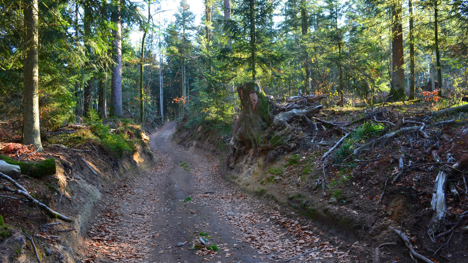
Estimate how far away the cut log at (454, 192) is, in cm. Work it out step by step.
Opposite edges: (448, 180), (458, 201)
True span ≈ 44.6 cm
Span in the image = √((458 − 448)² + (201 − 180)²) = 23 px
Focal length ≈ 230 px
Distance from the camera = focal length × true span / span in the image = 230 × 44.6 / 23 = 446.0 cm
